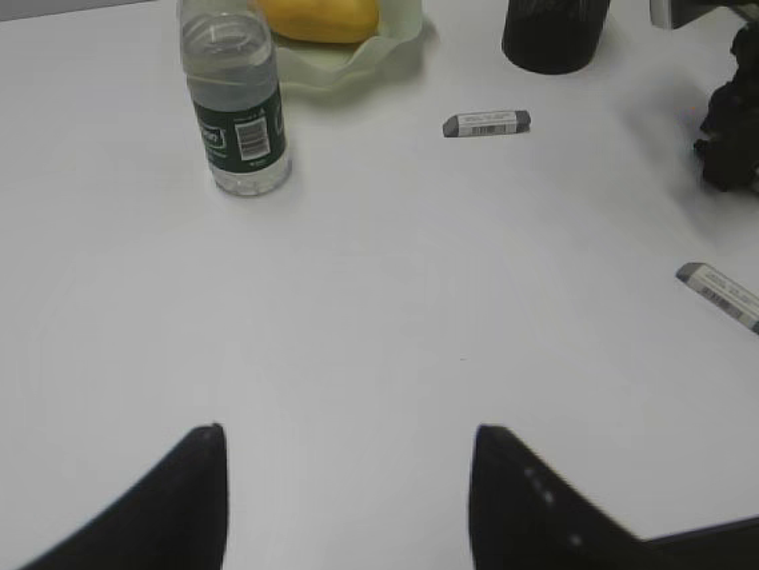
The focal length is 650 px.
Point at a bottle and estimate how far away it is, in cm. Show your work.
Location: (240, 99)
Edge pixels: (192, 101), (279, 90)
Size in the image = √((279 - 192)² + (101 - 90)²) = 88 px
Real size ≈ 5.7 cm
Depth = focal length × real size / size in the image = 650 × 5.7 / 88 = 42.1 cm
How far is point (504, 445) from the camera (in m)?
0.107
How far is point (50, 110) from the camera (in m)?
0.553
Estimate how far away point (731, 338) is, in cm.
39.5
